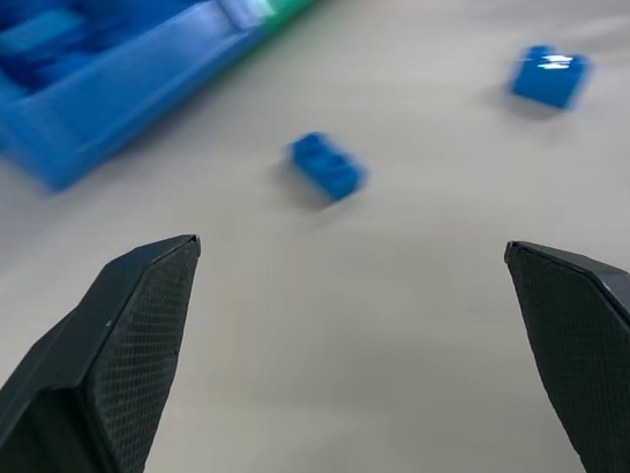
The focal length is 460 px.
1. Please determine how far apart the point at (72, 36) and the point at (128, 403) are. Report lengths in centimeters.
around 24.4 cm
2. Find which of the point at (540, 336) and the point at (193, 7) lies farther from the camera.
the point at (193, 7)
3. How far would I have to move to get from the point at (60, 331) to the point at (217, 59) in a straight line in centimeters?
around 16.8 cm
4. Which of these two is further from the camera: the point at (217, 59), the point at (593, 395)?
the point at (217, 59)
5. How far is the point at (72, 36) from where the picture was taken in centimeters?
around 24.3 cm
